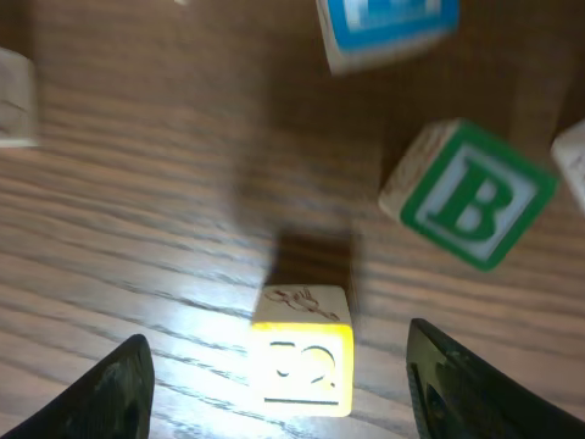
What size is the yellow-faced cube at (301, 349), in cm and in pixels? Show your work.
Real size ≈ 4.0 cm
Edge pixels: (301, 285), (301, 414)
Apparent size = 414 − 285 = 129 px
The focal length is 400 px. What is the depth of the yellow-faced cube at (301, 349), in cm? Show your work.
Depth = focal length × real size ÷ apparent size = 400 × 4.0 ÷ 129 = 12.4 cm
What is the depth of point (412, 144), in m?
0.128
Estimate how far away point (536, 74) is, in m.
0.123
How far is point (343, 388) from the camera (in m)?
0.115
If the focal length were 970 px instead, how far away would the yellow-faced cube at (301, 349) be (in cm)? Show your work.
Depth = focal length × real size ÷ apparent size = 970 × 4.0 ÷ 129 = 30.1 cm
